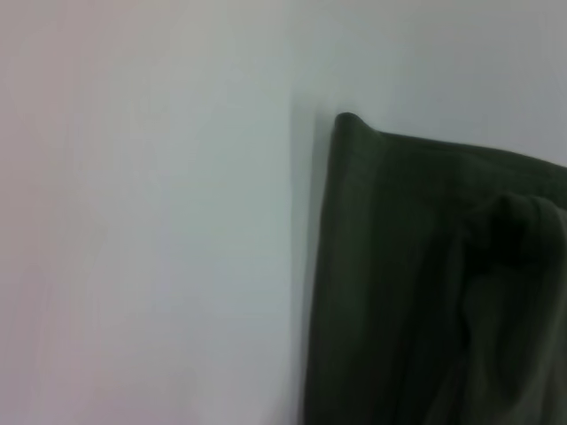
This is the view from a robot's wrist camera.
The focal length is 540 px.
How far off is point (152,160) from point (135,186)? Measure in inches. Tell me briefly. They're about 0.4 inches apart.
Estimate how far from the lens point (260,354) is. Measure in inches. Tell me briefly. Its depth is about 7.3 inches.
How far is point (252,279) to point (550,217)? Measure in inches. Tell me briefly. Best guess: 4.2 inches.
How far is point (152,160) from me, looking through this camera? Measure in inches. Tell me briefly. Roughly 7.0 inches from the viewpoint.
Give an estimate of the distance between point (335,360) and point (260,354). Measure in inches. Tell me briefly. roughly 1.2 inches
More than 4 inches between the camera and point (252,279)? yes
